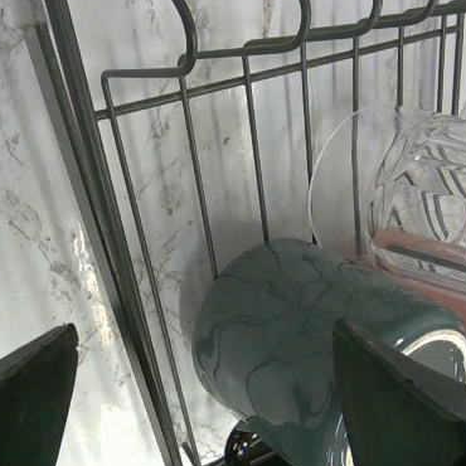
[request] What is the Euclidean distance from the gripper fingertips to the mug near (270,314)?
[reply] 2.3 inches.
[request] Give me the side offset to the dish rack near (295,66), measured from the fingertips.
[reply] Right by 1.7 inches.
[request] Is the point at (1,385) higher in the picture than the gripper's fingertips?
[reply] No.
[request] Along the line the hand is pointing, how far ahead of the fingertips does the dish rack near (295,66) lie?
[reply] 5.8 inches.
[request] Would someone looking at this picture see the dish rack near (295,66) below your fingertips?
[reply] No.
